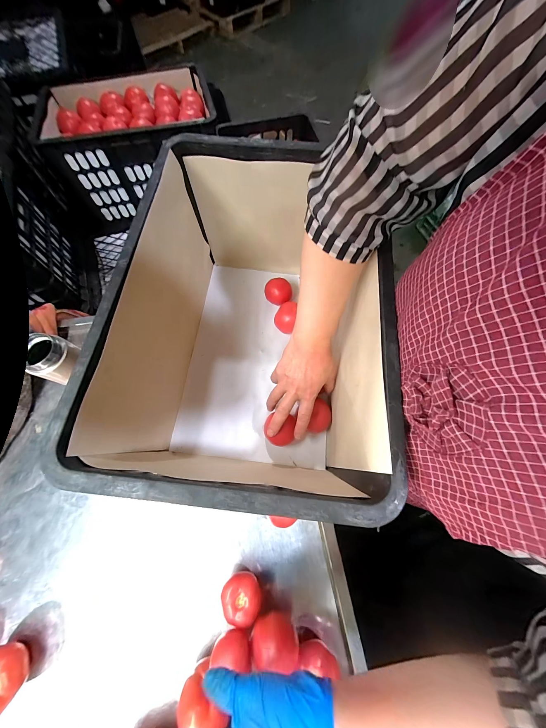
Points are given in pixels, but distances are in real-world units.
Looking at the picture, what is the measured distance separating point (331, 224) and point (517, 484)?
26.7 centimetres

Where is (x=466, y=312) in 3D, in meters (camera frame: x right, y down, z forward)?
(0.131, -0.035, 0.165)

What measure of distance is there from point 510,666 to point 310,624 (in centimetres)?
30.3

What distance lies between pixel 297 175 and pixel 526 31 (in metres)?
0.306

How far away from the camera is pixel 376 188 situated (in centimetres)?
23.5

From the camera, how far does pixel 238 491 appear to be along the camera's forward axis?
0.213 m

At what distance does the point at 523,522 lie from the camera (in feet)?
0.486

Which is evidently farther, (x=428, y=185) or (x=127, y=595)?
(x=127, y=595)

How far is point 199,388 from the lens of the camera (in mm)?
493

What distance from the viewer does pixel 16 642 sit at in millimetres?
368

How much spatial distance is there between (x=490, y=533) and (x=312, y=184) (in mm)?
349

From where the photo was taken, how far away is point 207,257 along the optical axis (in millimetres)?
559

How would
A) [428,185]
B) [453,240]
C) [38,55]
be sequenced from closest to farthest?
[453,240], [428,185], [38,55]

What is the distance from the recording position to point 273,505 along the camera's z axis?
209mm

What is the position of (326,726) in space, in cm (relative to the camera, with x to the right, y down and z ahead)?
(4.5, 30.7, 20.7)

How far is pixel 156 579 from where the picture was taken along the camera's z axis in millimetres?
444

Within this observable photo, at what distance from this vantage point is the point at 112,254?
33.77 inches

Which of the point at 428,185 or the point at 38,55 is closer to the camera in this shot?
the point at 428,185

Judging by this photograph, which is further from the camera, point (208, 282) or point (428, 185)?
point (208, 282)

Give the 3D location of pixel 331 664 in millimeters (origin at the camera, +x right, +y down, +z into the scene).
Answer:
(82, 420, 341)

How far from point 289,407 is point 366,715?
30.0 centimetres

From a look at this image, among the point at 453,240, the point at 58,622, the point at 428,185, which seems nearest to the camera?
the point at 453,240

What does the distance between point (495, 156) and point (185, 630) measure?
2.391 ft
